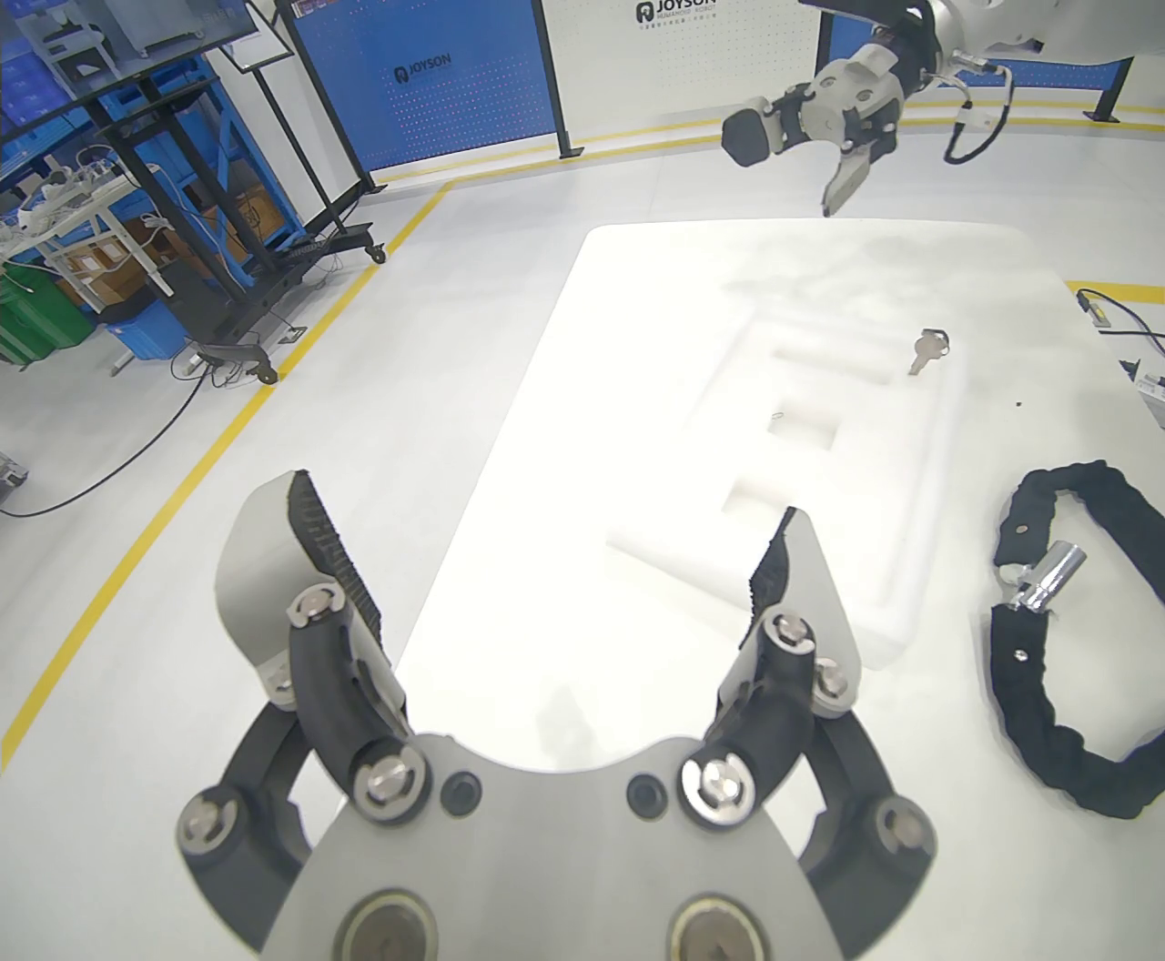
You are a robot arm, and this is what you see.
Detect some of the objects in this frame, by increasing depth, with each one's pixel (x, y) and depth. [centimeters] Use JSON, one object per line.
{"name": "white foam tray", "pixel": [652, 447], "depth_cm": 35.8}
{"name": "black rolling stand", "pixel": [217, 317], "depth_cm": 182.5}
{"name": "cardboard box", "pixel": [168, 246], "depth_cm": 204.8}
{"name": "cardboard box", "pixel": [115, 287], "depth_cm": 207.5}
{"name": "blue plastic bin", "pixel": [156, 333], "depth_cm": 215.4}
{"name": "cardboard box", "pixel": [256, 205], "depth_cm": 243.8}
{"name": "blue partition panel", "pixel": [406, 81], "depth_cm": 261.2}

